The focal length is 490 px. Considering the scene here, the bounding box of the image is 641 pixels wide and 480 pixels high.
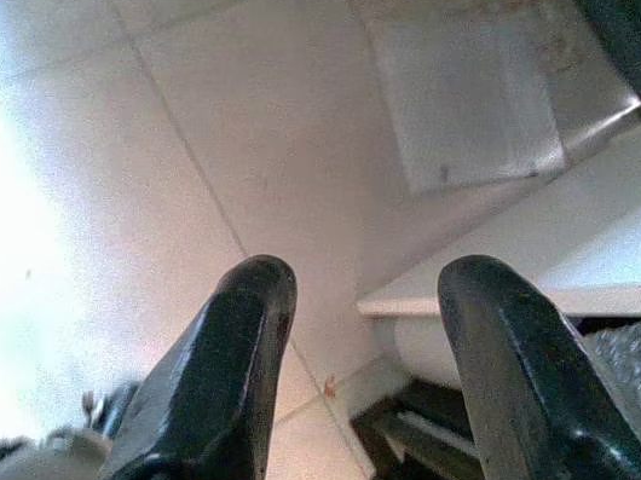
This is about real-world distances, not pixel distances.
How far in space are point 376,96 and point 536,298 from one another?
28.68 inches

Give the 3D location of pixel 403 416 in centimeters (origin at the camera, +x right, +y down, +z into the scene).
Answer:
(11.0, 23.6, 65.2)

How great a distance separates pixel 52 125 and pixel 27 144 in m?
0.041

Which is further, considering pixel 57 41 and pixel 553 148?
pixel 553 148

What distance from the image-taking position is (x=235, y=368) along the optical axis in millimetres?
62

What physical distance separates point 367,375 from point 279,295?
659 mm

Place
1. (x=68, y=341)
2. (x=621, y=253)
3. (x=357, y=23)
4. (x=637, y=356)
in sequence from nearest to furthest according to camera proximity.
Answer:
(x=637, y=356) → (x=621, y=253) → (x=68, y=341) → (x=357, y=23)

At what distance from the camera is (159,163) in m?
0.676

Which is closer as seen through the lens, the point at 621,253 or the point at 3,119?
the point at 621,253

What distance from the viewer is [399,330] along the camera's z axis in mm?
639

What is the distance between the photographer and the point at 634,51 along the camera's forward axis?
0.842m

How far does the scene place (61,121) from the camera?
0.652 metres

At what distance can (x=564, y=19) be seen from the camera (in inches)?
34.18

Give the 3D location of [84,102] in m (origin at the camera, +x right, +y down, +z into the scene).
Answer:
(-0.324, -0.189, 0.661)

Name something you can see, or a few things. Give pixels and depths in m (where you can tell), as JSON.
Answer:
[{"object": "worn mat", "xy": [471, 90]}, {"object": "white ledge", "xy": [616, 272], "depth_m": 0.334}]

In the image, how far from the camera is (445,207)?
0.769 m

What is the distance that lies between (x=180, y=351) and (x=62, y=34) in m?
0.750

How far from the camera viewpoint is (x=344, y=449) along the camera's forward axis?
693 mm
